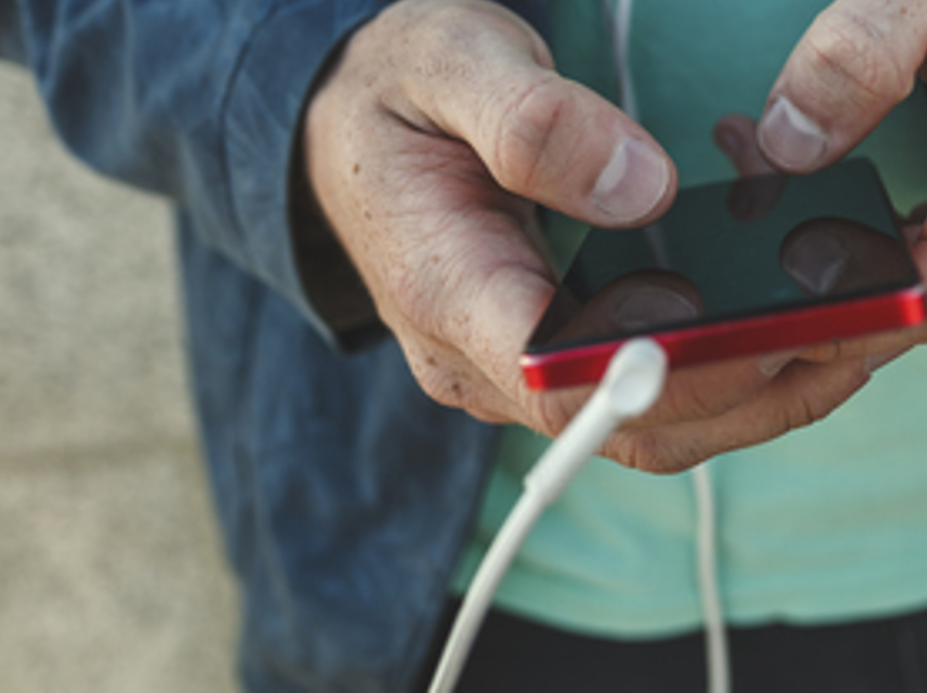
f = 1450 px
<question>How far back from the lens is the smartphone? Answer in inches.</question>
<answer>10.2 in.</answer>
